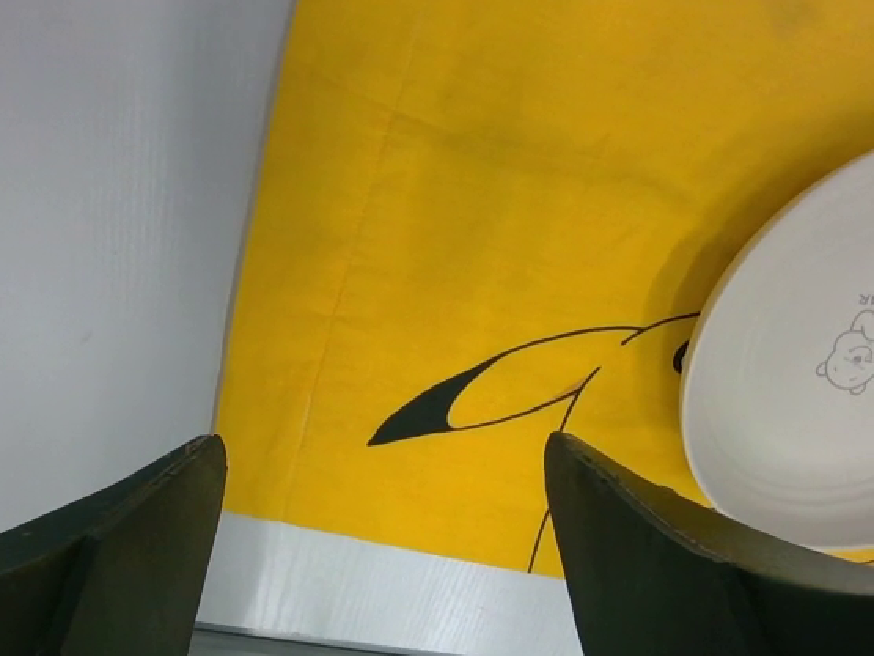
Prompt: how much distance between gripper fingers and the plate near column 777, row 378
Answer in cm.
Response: Around 23.0 cm.

